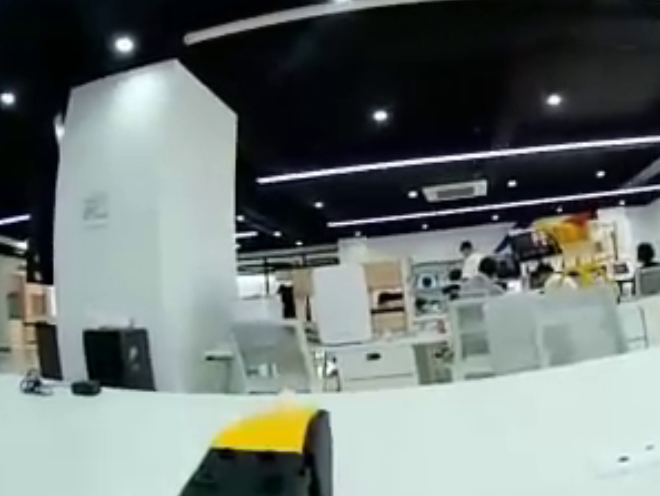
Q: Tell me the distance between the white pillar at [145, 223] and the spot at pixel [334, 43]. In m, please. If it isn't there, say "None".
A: 1.90 m
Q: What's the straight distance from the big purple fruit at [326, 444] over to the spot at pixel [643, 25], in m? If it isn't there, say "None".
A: None
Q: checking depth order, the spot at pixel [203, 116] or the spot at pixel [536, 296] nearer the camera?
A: the spot at pixel [536, 296]
